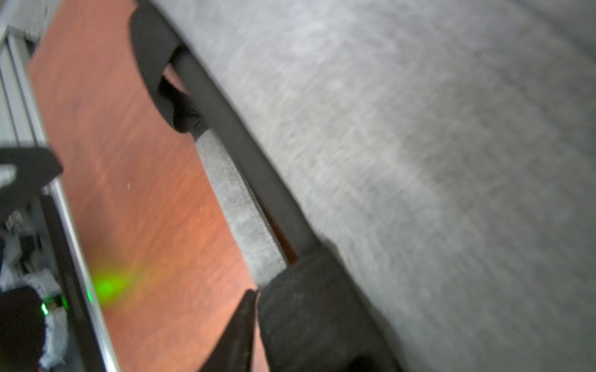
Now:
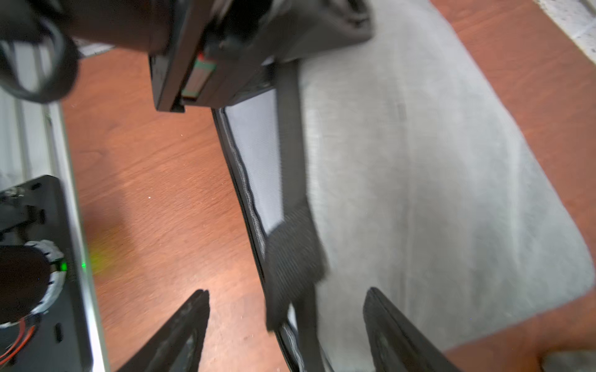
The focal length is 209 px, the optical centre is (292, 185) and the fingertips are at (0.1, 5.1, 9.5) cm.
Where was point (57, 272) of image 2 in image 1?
[50, 312]
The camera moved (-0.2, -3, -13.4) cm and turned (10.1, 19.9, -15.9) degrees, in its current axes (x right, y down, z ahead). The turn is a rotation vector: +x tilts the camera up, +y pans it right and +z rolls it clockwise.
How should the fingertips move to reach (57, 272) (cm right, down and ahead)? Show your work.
Match in image 1: (50, 312)
Lens distortion: small
With the camera's turn undone = (50, 312) rotated by (-10.1, -19.9, 15.9) degrees = (-452, 355)
Disparity in x = -452 − 57 = -509 px
Pixels from centre = -452 − 292 = -744 px
Depth = (focal length × move right − pixels from centre × move ahead) / disparity = (209 × (-0.2) − (-744) × (-13.4)) / (-509) = (-41.8 − 9969.6) / (-509) = -10011.4 / (-509) = 19.7 cm
Right of the camera ≈ -22.2 cm
Down from the camera ≈ 7.7 cm
Offset = (right, down, depth) − fingertips = (-22.2, 7.7, 19.7) − (0.1, 5.1, 9.5) = (-22.3, 2.6, 10.2) cm
If I closed now, would that point be between the fingertips? no
